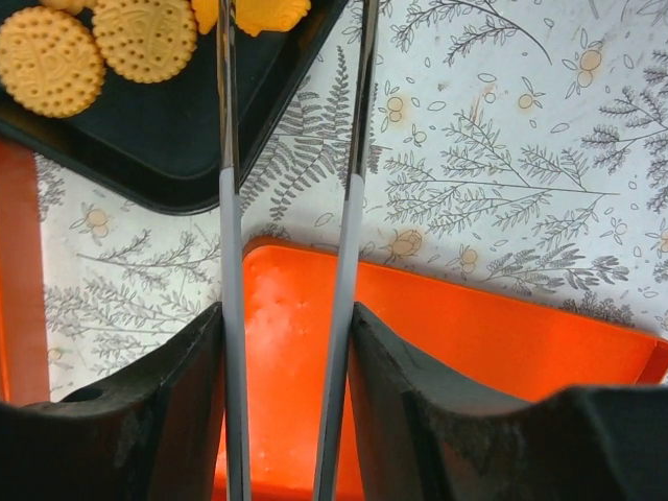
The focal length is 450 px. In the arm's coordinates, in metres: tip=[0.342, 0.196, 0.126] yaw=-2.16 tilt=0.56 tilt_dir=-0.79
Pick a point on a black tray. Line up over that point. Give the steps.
Black tray: at (140, 143)
Going straight down, the gripper lands at: (264, 219)
Offset right in the picture ≈ -0.065 m
Offset up in the picture ≈ 0.045 m
Picture right, in the arm's axes = (cos(yaw), sin(yaw)) = (cos(-2.16), sin(-2.16)) = (-0.556, -0.831)
Picture up, in the arm's axes = (-sin(yaw), cos(yaw)) = (0.831, -0.556)
Move = offset right × picture right + offset up × picture up = -0.065 × (-0.556, -0.831) + 0.045 × (0.831, -0.556) = (0.074, 0.029) m
New position = tip + move = (0.342, 0.196) + (0.074, 0.029) = (0.416, 0.225) m
Length of the move = √(0.074² + 0.029²) = 0.079 m
Lined up before moving (within 0.02 m)? 0.079 ≥ 0.02, so no
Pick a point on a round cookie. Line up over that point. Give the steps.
Round cookie: at (47, 57)
Going straight down, the gripper lands at: (264, 219)
Offset right in the picture ≈ -0.101 m
Offset up in the picture ≈ 0.086 m
Picture right, in the arm's axes = (cos(yaw), sin(yaw)) = (cos(-2.16), sin(-2.16)) = (-0.556, -0.831)
Picture up, in the arm's axes = (-sin(yaw), cos(yaw)) = (0.831, -0.556)
Move = offset right × picture right + offset up × picture up = -0.101 × (-0.556, -0.831) + 0.086 × (0.831, -0.556) = (0.128, 0.036) m
New position = tip + move = (0.342, 0.196) + (0.128, 0.036) = (0.470, 0.232) m
Length of the move = √(0.128² + 0.036²) = 0.133 m
Lined up before moving (within 0.02 m)? 0.133 ≥ 0.02, so no
